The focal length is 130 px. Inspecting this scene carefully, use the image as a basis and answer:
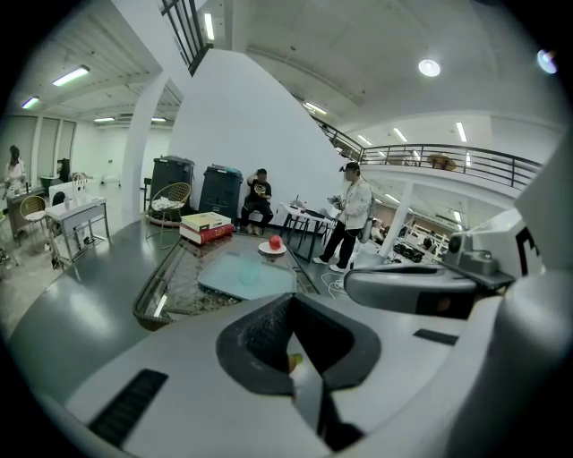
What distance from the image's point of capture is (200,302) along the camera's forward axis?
319mm

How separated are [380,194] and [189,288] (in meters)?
6.61

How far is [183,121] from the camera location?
68.03 inches

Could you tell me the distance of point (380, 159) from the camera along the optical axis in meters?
3.98

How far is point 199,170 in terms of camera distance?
2.14 meters

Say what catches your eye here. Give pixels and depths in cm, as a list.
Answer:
- faint cup (248, 269): 46.1 cm
- tray (224, 279): 42.5 cm

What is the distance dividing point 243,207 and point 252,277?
1.94m

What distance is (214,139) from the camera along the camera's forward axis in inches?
80.69

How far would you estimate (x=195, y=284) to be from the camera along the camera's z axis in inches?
14.51

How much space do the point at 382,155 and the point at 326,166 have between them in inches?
118.95

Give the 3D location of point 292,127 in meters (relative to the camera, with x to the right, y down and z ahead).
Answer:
(0.094, -2.120, 2.436)

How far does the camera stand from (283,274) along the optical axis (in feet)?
1.86

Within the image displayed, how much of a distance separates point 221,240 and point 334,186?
324.4 centimetres

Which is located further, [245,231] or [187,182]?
[245,231]

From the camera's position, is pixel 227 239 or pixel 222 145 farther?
pixel 222 145

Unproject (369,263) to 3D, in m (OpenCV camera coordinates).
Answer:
(1.877, 0.801, 2.796)

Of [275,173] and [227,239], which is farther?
[275,173]

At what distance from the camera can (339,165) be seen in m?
3.14
